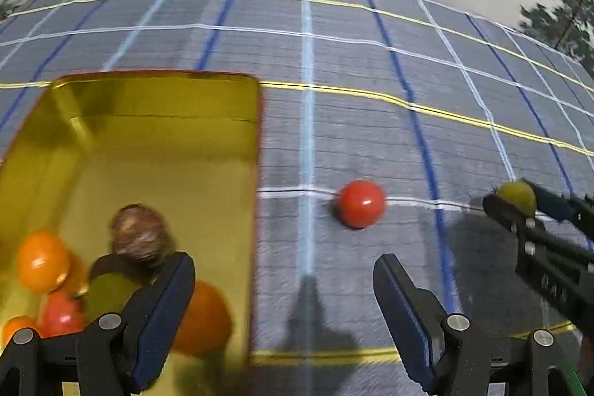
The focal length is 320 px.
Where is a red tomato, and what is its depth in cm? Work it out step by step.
Location: (360, 205)
Edges: (342, 222), (378, 186)
Apparent size = sqrt((378 - 342)^2 + (222 - 186)^2) = 51 px
Actual size: about 3.3 cm
Distance from the camera = focal length * actual size / apparent size = 320 * 3.3 / 51 = 20.7 cm
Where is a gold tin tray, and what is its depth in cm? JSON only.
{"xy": [106, 141], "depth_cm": 23.1}
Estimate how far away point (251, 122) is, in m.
0.251
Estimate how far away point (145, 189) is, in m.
0.210
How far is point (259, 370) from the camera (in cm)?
15.2
